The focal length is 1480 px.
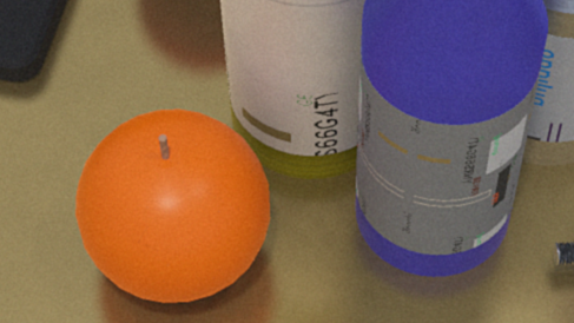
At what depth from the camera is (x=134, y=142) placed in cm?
46.3

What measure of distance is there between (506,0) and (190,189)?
11.6 centimetres

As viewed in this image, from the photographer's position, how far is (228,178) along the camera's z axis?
460 mm

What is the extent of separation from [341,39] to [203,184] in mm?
62

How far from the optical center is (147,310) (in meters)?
0.494

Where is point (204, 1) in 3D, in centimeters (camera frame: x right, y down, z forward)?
(-3.2, -6.1, 56.7)

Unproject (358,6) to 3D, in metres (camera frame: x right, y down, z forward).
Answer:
(0.022, -0.047, 0.448)

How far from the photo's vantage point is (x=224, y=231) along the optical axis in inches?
18.02

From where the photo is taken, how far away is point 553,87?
48.5 centimetres

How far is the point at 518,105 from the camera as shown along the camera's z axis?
42.9 centimetres

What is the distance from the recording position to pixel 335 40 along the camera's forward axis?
457 mm

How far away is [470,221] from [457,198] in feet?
0.055

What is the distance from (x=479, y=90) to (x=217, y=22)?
0.173 m

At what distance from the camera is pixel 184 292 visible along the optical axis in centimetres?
46.7
